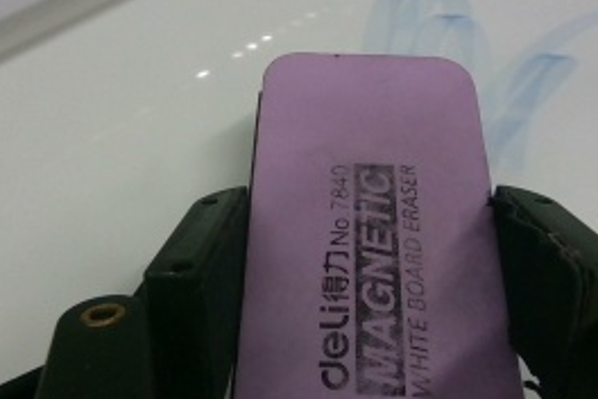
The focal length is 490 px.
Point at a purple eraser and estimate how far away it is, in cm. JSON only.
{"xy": [379, 395], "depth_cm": 7.6}
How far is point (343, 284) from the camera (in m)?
0.08
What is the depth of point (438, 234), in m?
0.09
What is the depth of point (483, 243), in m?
0.09
